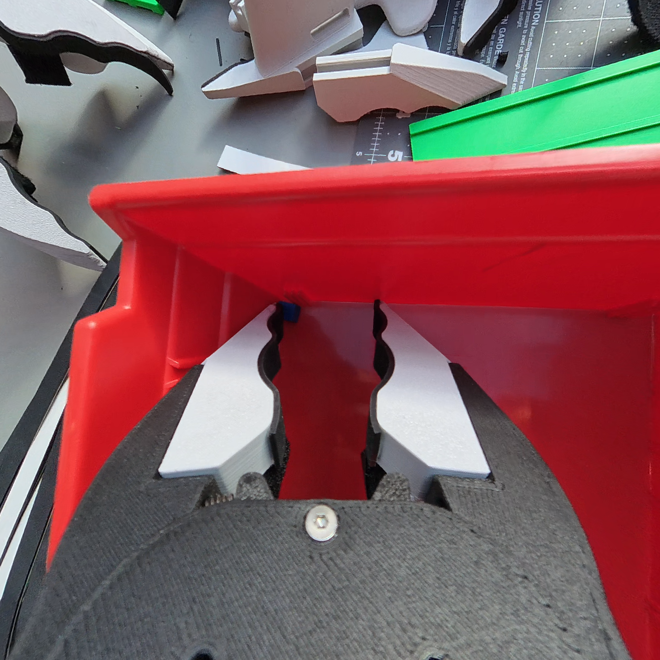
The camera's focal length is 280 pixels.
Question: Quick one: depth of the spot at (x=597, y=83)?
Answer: 0.13 meters

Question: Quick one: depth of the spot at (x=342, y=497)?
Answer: 0.16 meters

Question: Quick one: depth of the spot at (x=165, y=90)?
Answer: 0.20 meters

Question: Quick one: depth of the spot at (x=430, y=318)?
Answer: 0.15 meters

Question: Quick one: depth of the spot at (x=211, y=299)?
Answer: 0.11 meters

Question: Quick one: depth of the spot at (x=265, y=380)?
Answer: 0.09 meters

